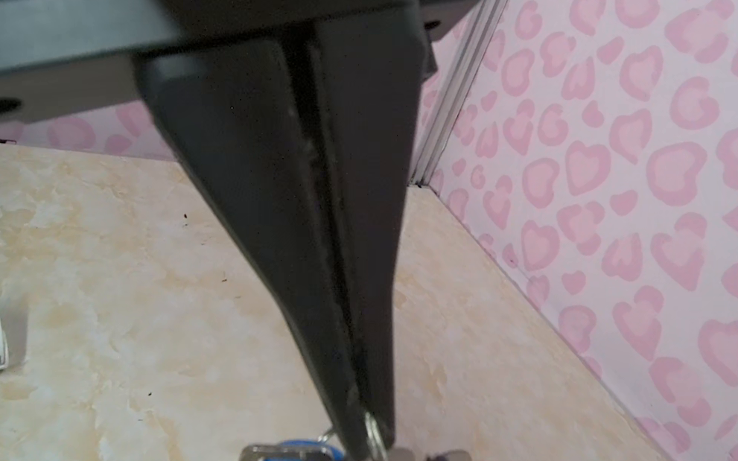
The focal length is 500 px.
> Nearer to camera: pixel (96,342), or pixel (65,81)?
It looks like pixel (65,81) is nearer.
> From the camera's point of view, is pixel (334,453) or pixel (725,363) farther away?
Pixel (725,363) is the farther one.
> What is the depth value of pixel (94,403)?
The camera is 38.4 centimetres from pixel (94,403).
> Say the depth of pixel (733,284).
I'd estimate 53.0 centimetres.
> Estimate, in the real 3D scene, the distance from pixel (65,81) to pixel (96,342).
Roughly 40.8 centimetres.
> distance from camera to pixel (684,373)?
57.0 centimetres or so.
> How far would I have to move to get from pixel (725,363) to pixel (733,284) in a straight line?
Straight line: 8.1 centimetres.
